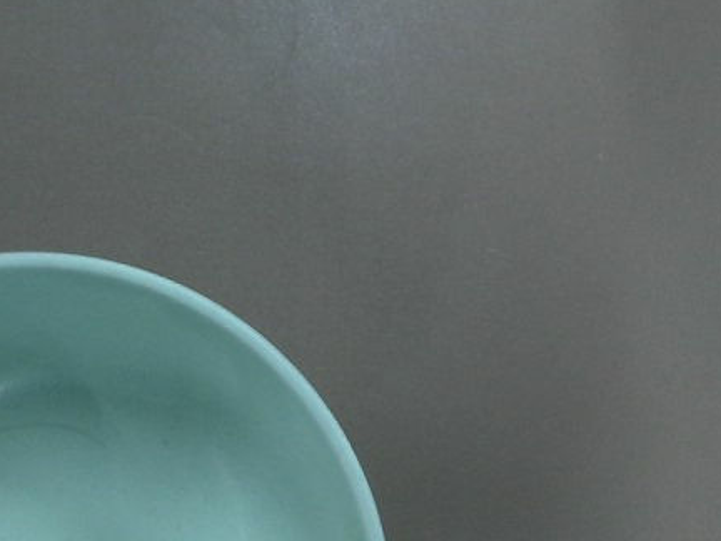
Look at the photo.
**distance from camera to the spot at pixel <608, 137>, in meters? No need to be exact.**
0.22m.

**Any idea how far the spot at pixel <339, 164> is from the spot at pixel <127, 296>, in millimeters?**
74mm.

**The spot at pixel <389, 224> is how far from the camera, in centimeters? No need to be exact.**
21cm.

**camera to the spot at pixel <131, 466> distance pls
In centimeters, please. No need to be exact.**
19cm.

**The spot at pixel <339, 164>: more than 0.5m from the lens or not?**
No.

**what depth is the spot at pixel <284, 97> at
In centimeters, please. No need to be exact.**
21cm.

